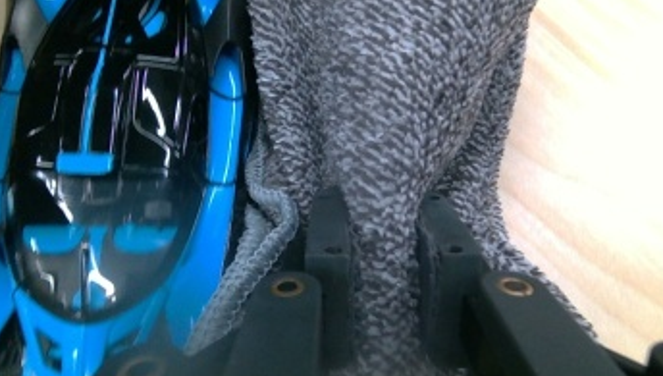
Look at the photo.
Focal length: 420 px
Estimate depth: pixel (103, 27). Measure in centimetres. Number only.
10.1
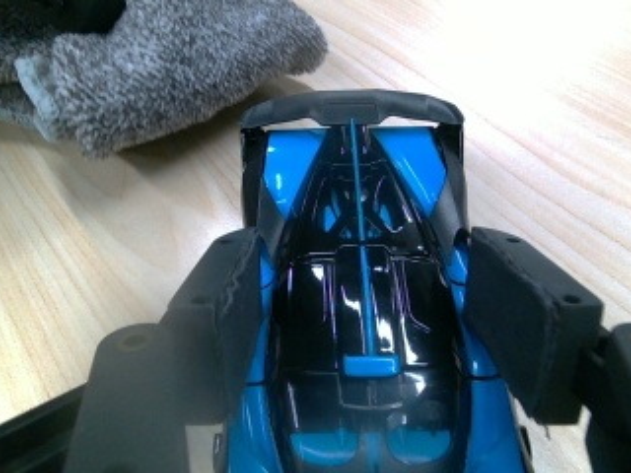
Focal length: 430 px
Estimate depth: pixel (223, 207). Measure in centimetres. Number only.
15.6
